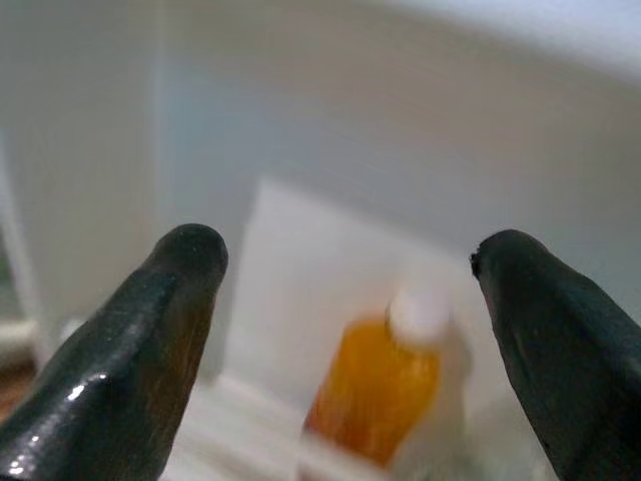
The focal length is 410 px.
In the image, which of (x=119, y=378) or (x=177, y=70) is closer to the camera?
(x=119, y=378)

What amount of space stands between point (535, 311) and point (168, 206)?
0.220 metres

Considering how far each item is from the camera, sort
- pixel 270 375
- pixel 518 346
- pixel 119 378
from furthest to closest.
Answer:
pixel 270 375
pixel 518 346
pixel 119 378

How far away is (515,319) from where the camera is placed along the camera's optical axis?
0.082m

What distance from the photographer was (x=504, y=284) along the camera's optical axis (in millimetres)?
88

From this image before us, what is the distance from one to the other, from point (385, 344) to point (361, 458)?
0.248 ft

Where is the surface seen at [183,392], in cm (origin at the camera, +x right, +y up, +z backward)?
(-2.6, -2.9, -7.5)

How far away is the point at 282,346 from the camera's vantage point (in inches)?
10.83

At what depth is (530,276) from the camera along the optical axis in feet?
0.259

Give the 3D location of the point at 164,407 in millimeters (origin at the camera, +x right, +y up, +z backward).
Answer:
(-26, -28, -67)

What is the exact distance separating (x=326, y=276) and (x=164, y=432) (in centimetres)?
17.1

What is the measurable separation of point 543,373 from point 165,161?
21.5 centimetres

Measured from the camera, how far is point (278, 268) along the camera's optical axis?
24.8 centimetres

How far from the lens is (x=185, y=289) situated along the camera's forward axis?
0.232 ft

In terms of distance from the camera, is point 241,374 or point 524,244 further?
point 241,374

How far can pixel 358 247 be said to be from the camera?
21.8 centimetres

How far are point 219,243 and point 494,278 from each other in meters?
0.064

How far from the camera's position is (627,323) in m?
0.063

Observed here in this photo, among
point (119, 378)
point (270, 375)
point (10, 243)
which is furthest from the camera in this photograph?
point (270, 375)

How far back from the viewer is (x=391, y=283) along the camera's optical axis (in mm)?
220

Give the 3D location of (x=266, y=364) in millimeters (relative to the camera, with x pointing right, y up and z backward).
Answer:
(-39, -91, -287)

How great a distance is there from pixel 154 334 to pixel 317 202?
16.0 cm

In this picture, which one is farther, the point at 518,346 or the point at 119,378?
the point at 518,346
